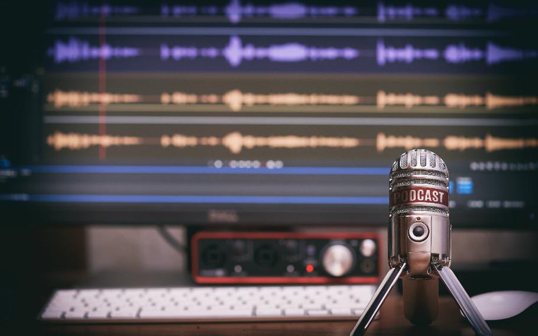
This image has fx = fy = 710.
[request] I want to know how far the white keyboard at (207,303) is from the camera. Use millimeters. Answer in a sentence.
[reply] From the lens, the white keyboard at (207,303) is about 582 millimeters away.
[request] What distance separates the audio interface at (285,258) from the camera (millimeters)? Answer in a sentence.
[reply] Relative to the camera, the audio interface at (285,258) sits at a depth of 647 millimeters.
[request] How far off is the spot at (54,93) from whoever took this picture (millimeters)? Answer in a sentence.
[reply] The spot at (54,93) appears at a camera distance of 671 millimeters.
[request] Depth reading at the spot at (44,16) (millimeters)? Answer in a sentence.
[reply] Seen from the camera, the spot at (44,16) lies at a depth of 667 millimeters.
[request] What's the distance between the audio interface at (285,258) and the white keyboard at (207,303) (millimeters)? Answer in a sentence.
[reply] Going straight from the audio interface at (285,258) to the white keyboard at (207,303) covers 97 millimeters.
